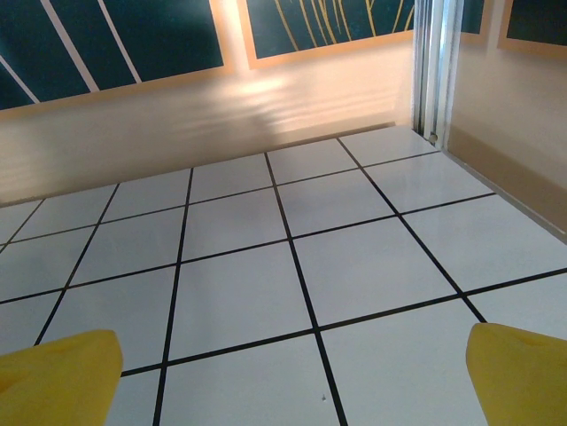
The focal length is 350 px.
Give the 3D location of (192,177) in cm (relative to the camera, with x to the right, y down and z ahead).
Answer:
(-11.5, -4.9, 44.4)

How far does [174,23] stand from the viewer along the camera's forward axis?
1.346 feet

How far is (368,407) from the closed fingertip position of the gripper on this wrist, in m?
0.119

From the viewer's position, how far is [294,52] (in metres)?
0.448

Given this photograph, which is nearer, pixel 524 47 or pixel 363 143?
pixel 524 47

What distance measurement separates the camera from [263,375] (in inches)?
8.13

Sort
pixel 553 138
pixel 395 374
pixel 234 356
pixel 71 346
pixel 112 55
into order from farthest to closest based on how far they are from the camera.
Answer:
pixel 112 55 → pixel 553 138 → pixel 234 356 → pixel 395 374 → pixel 71 346

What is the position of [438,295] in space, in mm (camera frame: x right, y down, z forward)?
(105, 53, 235)

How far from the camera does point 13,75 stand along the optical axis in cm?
40.9

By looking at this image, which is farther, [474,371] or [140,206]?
[140,206]

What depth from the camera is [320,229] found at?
316 mm

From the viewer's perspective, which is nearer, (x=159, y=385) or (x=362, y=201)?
(x=159, y=385)

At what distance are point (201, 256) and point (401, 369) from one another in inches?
7.35

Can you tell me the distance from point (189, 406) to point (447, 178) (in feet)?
1.012

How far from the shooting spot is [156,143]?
474 millimetres

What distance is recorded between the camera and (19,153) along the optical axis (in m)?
0.450

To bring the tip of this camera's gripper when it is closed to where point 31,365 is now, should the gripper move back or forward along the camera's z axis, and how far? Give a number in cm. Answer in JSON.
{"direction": "back", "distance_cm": 2.1}

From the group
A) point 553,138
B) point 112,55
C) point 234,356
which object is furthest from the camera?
point 112,55

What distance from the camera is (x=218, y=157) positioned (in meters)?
0.498

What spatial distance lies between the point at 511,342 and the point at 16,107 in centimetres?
53.8

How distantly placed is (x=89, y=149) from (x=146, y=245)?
8.41 inches

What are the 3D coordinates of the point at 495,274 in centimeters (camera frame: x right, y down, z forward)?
(14.8, 4.0, 24.2)

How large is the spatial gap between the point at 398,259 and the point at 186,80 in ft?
1.123

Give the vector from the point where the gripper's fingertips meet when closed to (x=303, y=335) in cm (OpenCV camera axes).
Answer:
(1.1, 4.2, 13.2)

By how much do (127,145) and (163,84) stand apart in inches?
3.80

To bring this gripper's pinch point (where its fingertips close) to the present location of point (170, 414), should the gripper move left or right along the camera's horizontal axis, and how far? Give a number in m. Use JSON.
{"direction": "left", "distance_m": 0.065}

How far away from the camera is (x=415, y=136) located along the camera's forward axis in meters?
0.448
